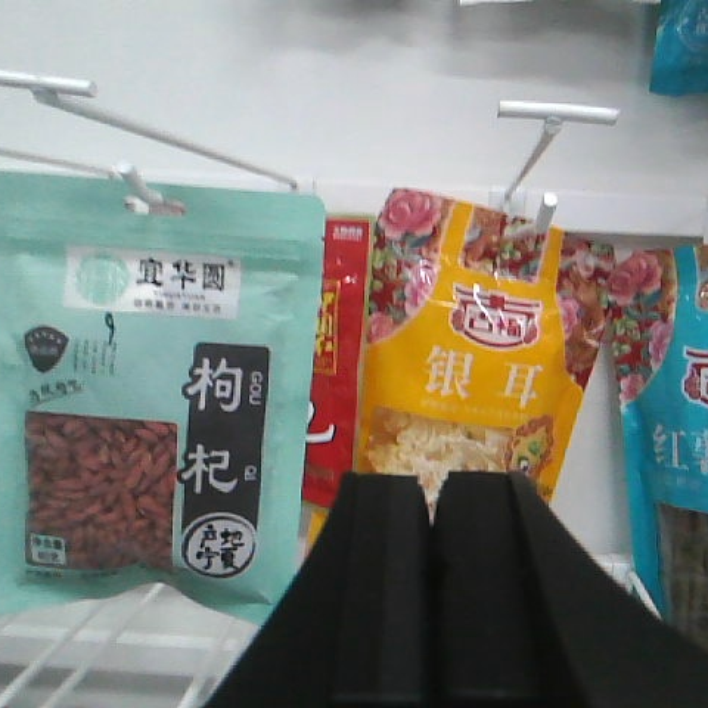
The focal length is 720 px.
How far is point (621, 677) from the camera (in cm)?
6.3
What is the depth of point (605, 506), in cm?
59.8
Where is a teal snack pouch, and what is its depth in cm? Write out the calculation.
Pixel: (152, 338)
Edge pixels: (138, 584), (153, 216)
Span in pixels = √((153 - 138)² + (584 - 216)²) = 368 px
Real span ≈ 16.2 cm
Depth = focal length × real span / span in pixels = 720 × 16.2 / 368 = 31.7 cm
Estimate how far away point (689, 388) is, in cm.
52.1
